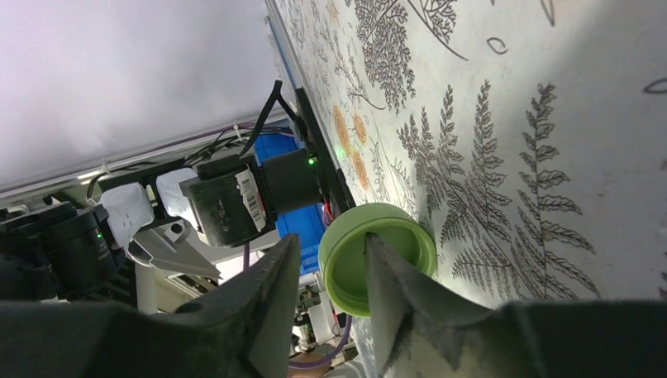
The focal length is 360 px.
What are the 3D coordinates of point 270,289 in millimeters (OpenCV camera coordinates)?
(-18, 29, 103)

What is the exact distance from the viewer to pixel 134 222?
449 millimetres

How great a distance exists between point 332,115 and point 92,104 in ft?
1.669

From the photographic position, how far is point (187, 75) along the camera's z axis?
1.979 feet

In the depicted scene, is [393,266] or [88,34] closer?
[393,266]

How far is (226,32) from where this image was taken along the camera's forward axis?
55.7cm

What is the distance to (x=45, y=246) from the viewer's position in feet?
0.987

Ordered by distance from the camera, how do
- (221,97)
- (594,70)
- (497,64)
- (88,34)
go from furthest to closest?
(221,97)
(88,34)
(497,64)
(594,70)

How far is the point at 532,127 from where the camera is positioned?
0.252ft

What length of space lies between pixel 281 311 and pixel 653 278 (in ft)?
0.316

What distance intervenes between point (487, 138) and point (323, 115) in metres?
0.251

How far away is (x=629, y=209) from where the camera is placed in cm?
6.0

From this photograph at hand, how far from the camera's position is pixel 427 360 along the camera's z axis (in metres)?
0.066

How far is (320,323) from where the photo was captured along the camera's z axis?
102.6cm

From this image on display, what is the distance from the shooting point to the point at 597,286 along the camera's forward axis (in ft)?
0.236

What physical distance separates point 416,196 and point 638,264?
0.099 m

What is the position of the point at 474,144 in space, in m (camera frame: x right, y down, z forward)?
(0.040, -0.013, 0.101)

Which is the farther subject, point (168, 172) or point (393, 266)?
point (168, 172)

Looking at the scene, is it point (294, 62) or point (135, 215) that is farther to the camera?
point (135, 215)

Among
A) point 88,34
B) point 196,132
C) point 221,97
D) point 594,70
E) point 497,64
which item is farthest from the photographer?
point 196,132

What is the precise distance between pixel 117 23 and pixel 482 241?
572mm

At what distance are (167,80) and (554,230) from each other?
2.113 feet

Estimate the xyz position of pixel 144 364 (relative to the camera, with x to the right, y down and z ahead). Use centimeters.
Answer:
(-2.3, 2.2, 4.4)
